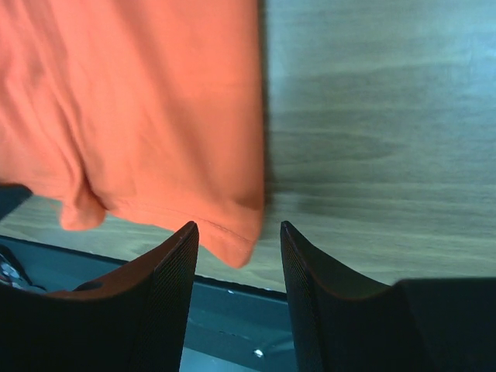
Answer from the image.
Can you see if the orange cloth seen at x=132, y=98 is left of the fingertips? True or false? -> True
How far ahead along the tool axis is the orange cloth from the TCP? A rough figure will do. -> Roughly 2 inches
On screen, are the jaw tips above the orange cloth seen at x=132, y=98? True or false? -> False
